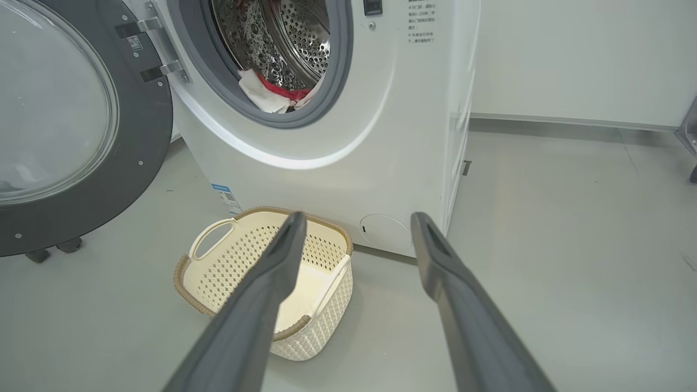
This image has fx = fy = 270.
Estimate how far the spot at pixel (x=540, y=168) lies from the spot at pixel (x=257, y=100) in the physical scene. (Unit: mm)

713

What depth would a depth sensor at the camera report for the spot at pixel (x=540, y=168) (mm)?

703

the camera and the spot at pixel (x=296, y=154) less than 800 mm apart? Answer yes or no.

Yes.

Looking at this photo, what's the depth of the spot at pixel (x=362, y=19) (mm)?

301

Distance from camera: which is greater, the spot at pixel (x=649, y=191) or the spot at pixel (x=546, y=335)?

spot at pixel (x=649, y=191)

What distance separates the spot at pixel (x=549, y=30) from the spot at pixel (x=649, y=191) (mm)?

443

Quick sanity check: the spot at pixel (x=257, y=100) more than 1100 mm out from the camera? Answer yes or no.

No.

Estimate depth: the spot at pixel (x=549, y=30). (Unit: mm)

630

